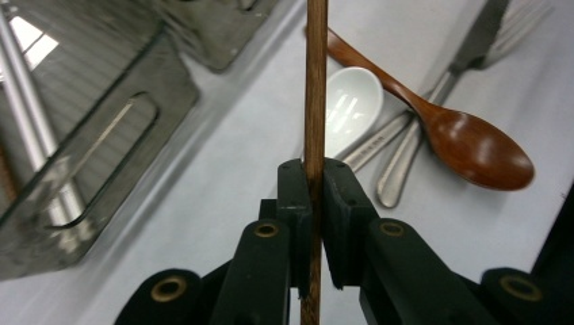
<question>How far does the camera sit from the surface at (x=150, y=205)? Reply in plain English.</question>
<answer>0.200 m from the camera.</answer>
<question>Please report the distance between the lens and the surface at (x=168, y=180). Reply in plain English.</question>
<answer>Estimated at 0.204 m.</answer>
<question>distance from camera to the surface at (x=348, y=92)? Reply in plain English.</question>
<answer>Maybe 0.205 m.</answer>
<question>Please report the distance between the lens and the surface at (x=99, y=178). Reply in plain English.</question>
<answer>0.201 m from the camera.</answer>
